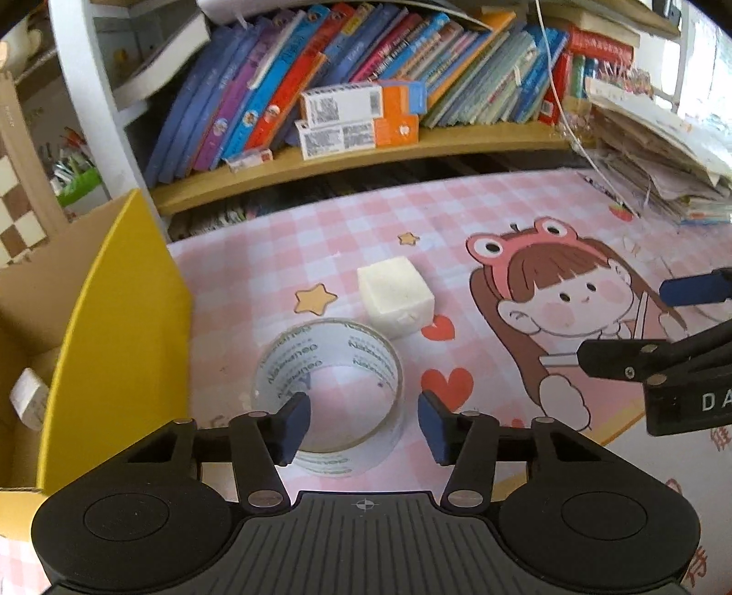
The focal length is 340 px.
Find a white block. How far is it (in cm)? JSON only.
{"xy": [397, 298], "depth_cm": 22.7}
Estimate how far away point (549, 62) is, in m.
0.371
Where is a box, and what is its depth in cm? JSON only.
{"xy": [352, 102], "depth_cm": 32.8}
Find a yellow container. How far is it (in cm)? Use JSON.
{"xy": [95, 312], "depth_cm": 12.5}
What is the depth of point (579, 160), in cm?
44.8
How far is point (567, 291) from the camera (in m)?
0.258
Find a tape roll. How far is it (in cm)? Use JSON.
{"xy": [303, 350], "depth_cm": 20.8}
